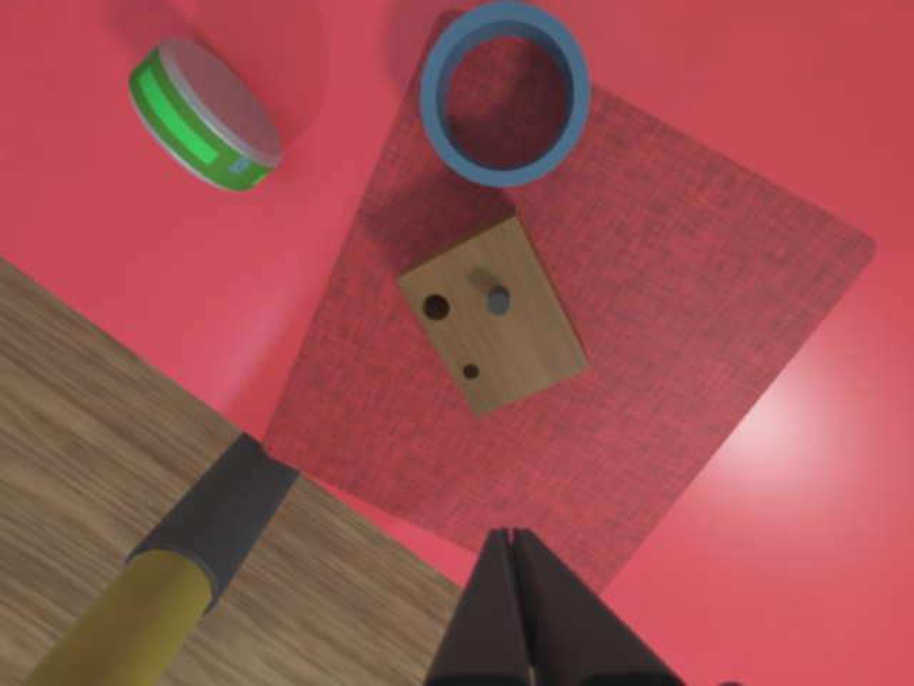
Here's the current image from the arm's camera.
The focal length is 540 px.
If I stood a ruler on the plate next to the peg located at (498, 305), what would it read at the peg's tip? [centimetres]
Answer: 2.0 cm
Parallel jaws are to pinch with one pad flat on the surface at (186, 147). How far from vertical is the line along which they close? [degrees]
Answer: 21 degrees
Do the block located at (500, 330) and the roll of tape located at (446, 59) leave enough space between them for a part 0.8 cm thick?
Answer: Yes
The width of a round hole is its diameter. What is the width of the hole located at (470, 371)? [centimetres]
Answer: 1.1 cm
